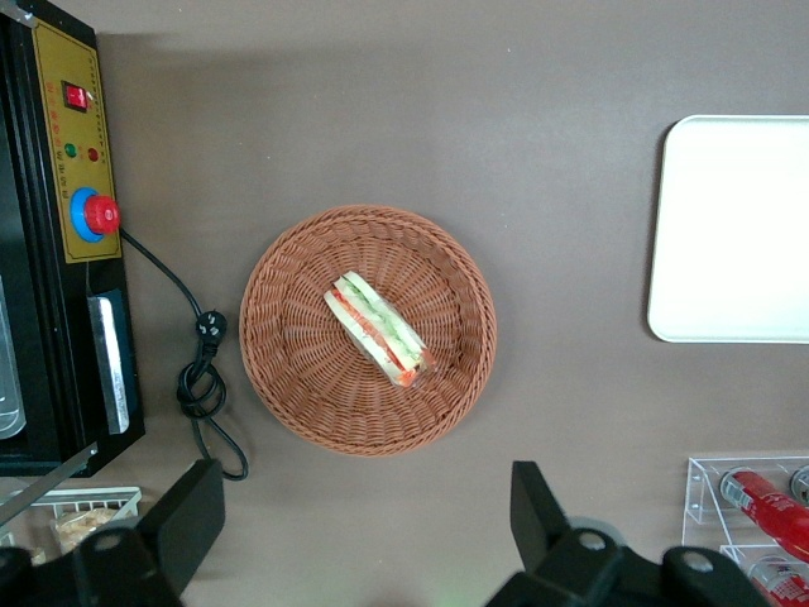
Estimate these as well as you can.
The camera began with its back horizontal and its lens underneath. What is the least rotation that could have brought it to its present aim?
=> 10°
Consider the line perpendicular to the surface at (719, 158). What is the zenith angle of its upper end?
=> 0°
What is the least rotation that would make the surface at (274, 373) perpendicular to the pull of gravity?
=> 59°
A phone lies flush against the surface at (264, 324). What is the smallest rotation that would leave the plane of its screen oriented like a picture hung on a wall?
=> 31°
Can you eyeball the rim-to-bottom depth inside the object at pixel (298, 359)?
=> 4.7 cm
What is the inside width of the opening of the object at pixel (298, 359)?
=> 27.3 cm
